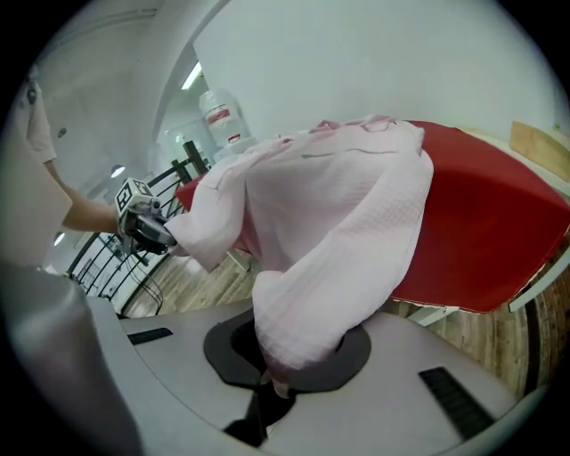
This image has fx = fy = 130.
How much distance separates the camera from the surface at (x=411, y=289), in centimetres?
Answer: Looks like 18.1 cm.
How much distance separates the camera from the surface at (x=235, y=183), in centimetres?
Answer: Looks like 23.8 cm.
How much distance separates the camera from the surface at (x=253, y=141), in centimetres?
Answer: Looks like 96.9 cm.
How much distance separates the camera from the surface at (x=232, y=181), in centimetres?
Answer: Looks like 24.0 cm.
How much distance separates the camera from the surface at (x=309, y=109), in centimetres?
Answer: Looks like 69.1 cm.
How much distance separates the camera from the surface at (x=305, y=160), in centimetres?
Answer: Looks like 16.9 cm.
